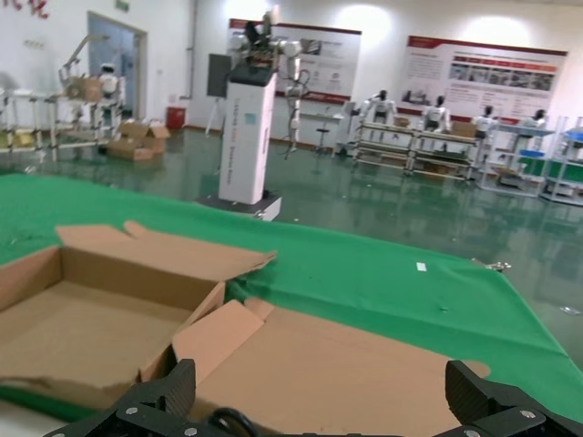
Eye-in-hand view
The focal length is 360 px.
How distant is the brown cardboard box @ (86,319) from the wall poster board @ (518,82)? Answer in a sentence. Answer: The distance of the wall poster board @ (518,82) from the brown cardboard box @ (86,319) is about 7108 millimetres.
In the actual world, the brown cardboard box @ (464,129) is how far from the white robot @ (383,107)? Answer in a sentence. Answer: Measured in 3D, the distance from the brown cardboard box @ (464,129) to the white robot @ (383,107) is 1333 millimetres.
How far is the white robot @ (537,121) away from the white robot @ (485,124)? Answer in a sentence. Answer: The segment joining the white robot @ (537,121) and the white robot @ (485,124) has a length of 911 millimetres.
